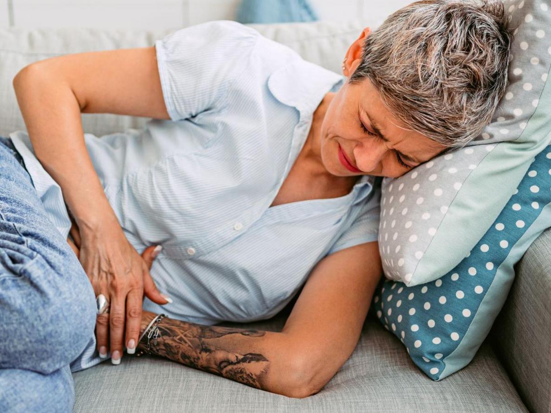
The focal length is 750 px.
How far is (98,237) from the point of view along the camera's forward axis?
1309mm

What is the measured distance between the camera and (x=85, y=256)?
1309 millimetres

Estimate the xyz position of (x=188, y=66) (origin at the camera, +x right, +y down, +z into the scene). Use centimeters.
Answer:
(-16, -25, 136)

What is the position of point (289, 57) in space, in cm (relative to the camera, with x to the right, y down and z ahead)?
(3, -28, 143)

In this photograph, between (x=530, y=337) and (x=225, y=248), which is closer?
(x=530, y=337)

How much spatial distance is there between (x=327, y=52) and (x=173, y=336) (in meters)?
0.73

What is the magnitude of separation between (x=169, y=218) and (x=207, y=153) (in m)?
0.14

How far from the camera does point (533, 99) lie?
1142 mm

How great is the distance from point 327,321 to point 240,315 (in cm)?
20

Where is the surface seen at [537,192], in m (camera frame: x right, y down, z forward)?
(0.41, -0.02, 1.17)

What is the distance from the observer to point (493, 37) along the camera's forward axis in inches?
45.3

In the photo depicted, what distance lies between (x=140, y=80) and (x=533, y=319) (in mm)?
787

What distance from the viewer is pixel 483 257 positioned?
117 centimetres

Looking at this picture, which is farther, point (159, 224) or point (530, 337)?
point (159, 224)

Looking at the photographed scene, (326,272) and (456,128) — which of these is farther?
(326,272)

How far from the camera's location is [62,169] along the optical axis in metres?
1.34

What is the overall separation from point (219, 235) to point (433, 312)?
40cm

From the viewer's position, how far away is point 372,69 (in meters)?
1.17

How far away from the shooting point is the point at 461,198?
3.72 ft

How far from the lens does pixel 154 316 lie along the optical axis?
1.30m

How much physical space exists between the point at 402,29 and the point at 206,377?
62 cm
